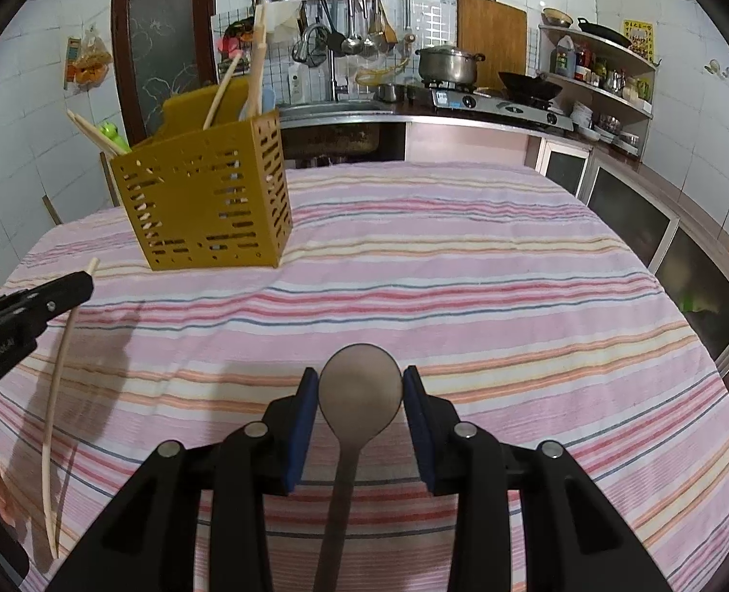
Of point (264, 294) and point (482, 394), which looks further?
point (264, 294)

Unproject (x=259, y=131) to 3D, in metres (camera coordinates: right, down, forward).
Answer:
(-0.079, -0.124, 0.190)

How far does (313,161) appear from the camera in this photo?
3.515 ft

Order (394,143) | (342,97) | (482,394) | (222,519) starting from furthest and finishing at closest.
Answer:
(342,97)
(394,143)
(482,394)
(222,519)

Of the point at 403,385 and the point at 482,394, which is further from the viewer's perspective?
the point at 482,394

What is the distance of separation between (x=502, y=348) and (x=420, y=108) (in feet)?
3.611

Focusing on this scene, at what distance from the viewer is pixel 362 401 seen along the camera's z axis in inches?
4.48

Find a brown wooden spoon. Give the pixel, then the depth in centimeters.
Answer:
(360, 390), 11.6 centimeters

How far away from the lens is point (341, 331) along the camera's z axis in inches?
7.67

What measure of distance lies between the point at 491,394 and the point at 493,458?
0.336 feet

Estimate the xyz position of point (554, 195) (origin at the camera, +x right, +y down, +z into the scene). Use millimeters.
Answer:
(277, -146, 351)

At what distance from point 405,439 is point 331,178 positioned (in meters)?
0.333

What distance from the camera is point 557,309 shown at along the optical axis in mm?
199

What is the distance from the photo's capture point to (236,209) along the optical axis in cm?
21.8

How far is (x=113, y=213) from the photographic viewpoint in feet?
1.220

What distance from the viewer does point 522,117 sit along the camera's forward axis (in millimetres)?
916

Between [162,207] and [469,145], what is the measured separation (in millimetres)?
1085

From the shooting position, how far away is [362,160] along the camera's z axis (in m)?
1.083
